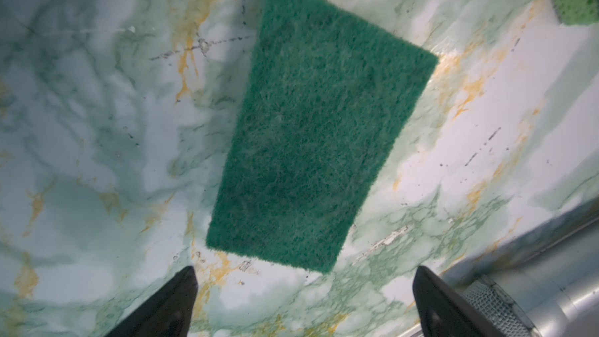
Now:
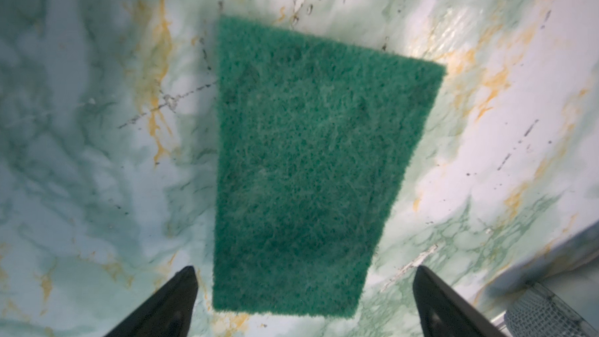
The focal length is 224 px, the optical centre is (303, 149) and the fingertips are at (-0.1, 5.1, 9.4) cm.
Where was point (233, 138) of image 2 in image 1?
[260, 82]
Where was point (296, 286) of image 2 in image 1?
[285, 234]
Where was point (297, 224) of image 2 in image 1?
[298, 173]
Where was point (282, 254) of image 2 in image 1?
[279, 200]
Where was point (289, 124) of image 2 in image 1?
[309, 80]
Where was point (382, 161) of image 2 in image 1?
[377, 128]
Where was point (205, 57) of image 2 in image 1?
[243, 12]
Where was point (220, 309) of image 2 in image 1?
[212, 247]
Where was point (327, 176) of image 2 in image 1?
[331, 133]
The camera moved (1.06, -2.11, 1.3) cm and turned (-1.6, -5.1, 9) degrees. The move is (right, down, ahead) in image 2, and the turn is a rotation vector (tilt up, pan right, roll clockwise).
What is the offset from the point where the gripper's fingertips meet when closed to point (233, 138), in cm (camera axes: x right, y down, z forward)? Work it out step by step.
In image 1: (260, 82)
Lens distortion: small, but non-square pixels can throw off triangulation
Depth by eye ≈ 7.5 cm
Right of the camera = (x - centre x) * depth / focal length = (233 - 303) * 7.5 / 224 = -2.3 cm
Down from the camera = (y - centre y) * depth / focal length = (138 - 149) * 7.5 / 224 = -0.4 cm
Offset = (right, down, depth) - fingertips = (-2.3, -0.4, 7.5) - (-0.1, 5.1, 9.4) = (-2.2, -5.5, -1.9) cm
Between the fingers? no
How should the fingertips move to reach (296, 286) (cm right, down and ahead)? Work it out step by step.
In image 1: (285, 234)
Lens distortion: small
Corrected for the turn = (285, 234) rotated by (1.6, 5.1, -9) degrees = (318, 227)
Parallax in y = 227 - 286 = -59 px
Pixels from centre = 227 - 149 = 78 px
Depth = (focal length * move down - pixels from centre * move ahead) / parallax = (224 * (-2.11) - 78 * 1.3) / (-59) = (-472.64 - 101.4) / (-59) = -574.04 / (-59) = 9.7 cm
Right of the camera ≈ -0.3 cm
Down from the camera ≈ 5.6 cm
Offset = (right, down, depth) - fingertips = (-0.3, 5.6, 9.7) - (-0.1, 5.1, 9.4) = (-0.2, 0.5, 0.3) cm
Between the fingers? yes
